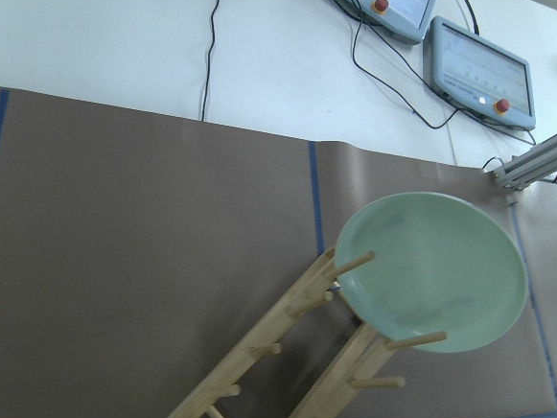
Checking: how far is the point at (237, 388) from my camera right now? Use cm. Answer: About 42.6 centimeters.
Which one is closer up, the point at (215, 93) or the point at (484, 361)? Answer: The point at (484, 361).
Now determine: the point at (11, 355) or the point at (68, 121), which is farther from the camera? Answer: The point at (68, 121).
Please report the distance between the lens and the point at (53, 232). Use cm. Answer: About 47.1 centimeters.
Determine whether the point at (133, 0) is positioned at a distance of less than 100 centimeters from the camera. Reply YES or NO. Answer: YES.
